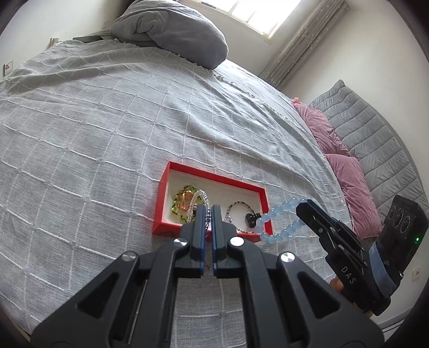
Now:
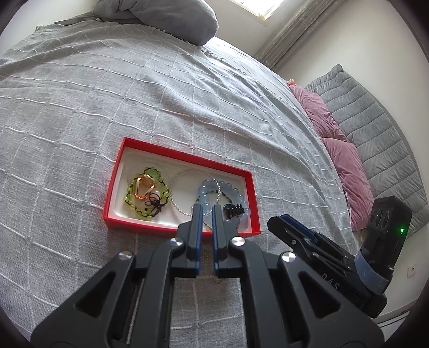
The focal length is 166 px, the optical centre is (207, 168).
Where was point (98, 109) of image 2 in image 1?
[134, 133]
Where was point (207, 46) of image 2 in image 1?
[218, 69]
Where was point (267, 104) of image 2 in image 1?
[275, 126]
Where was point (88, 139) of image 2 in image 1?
[129, 159]
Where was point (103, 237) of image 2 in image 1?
[148, 240]
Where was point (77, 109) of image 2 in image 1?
[114, 132]
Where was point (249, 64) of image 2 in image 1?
[256, 85]
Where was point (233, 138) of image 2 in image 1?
[247, 160]
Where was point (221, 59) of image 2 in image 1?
[232, 83]
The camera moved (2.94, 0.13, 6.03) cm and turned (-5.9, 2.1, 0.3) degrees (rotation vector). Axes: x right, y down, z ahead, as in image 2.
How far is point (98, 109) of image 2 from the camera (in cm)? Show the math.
Match in image 1: (134, 133)
Lens distortion: too large to triangulate
Depth by eye ≈ 21.9 cm
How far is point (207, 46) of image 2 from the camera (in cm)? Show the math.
Match in image 1: (218, 69)
Lens distortion: too large to triangulate
Depth by eye ≈ 71.8 cm
